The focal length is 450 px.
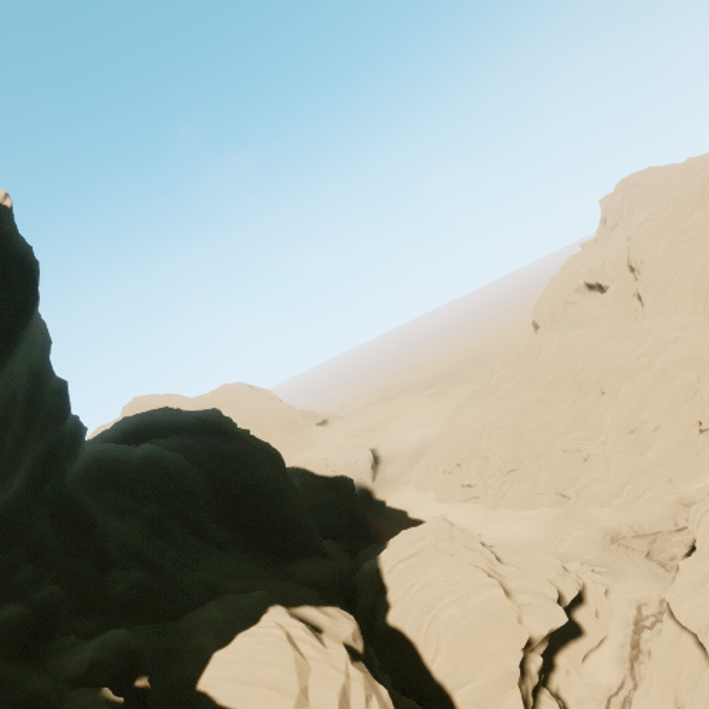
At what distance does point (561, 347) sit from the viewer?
56.8 meters

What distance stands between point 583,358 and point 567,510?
55.1 ft

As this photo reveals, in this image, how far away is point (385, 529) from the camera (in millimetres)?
56969

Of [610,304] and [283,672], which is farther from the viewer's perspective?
[610,304]

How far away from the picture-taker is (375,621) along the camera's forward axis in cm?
2998

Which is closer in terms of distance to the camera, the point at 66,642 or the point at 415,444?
the point at 66,642

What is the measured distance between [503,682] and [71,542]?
23382 mm

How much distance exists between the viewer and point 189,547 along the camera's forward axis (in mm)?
26400

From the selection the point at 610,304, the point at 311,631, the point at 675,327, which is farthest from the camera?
the point at 610,304

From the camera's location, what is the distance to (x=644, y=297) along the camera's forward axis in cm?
5660

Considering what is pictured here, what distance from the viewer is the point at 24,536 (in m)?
19.0

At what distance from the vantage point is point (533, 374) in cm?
5652

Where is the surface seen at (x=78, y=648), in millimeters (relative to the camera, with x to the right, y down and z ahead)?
(-9441, 10089, 14591)

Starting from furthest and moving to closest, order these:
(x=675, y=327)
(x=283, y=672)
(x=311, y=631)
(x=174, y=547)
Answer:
(x=675, y=327)
(x=174, y=547)
(x=311, y=631)
(x=283, y=672)

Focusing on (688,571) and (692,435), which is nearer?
(688,571)

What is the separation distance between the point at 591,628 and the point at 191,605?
88.2 feet

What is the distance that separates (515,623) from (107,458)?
28246 millimetres

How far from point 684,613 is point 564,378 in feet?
106

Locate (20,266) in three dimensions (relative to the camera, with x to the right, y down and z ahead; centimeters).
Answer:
(-1307, -339, 1710)

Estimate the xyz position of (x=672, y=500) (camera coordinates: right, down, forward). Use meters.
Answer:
(28.95, 13.55, 43.03)

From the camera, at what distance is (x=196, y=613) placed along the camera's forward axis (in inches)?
775

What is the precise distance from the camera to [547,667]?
2930 cm

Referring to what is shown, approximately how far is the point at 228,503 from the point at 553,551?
30573 millimetres
